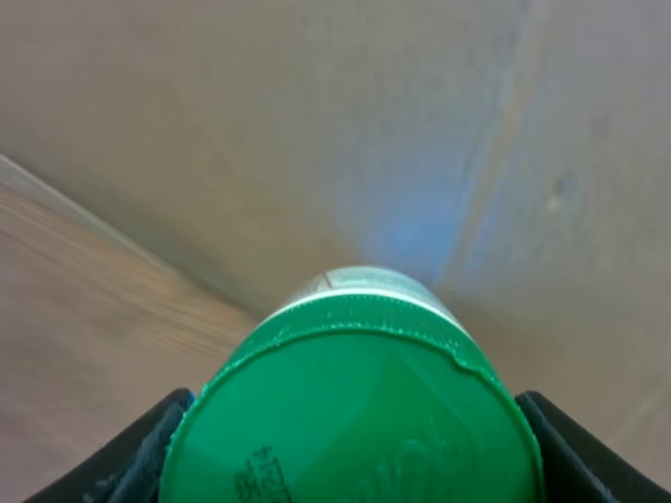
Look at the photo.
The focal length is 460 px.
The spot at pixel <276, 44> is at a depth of 9.9 in.
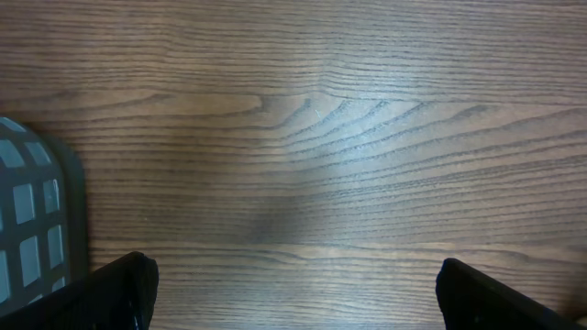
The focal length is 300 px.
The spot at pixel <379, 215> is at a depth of 10.0 in.
